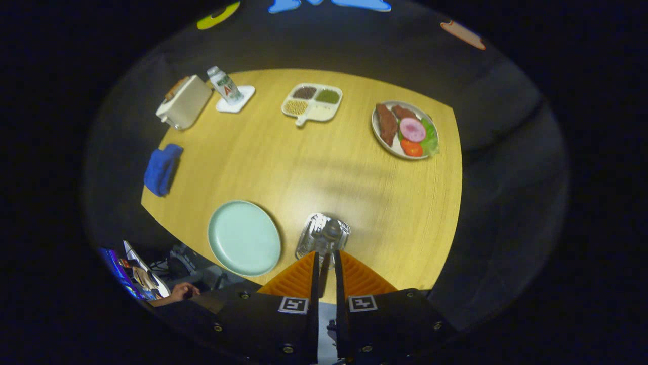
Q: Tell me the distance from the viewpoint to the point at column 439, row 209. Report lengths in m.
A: ~0.348 m
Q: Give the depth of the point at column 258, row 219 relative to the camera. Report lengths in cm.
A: ~35.6 cm
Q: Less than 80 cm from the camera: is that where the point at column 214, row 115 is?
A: yes
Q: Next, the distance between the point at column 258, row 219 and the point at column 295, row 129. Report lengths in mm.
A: ~281 mm
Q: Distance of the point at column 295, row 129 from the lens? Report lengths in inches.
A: ~16.4 in
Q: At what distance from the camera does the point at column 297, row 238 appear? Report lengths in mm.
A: ~352 mm
